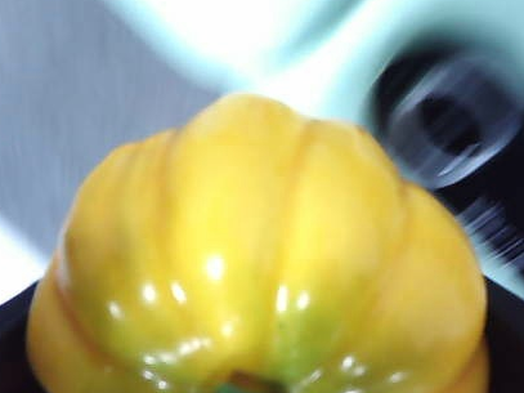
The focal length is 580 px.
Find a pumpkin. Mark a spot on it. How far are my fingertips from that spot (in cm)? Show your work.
Where the fingertips would meet: pixel (263, 283), depth ~ 12.3 cm
Pumpkin: pixel (262, 289), depth ~ 7.6 cm
Ahead = object depth - fingertip depth = 7.6 - 12.3 = -4.7 cm
Right of the fingertips ~ -0.1 cm
Down from the fingertips ~ -1.1 cm
Total distance = sqrt(ahead**2 + right**2 + down**2) = sqrt((-4.7)**2 + (-0.1)**2 + (-1.1)**2) = 4.8 cm
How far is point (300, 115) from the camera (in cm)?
9.6
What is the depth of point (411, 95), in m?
0.19
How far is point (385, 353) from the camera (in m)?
0.08
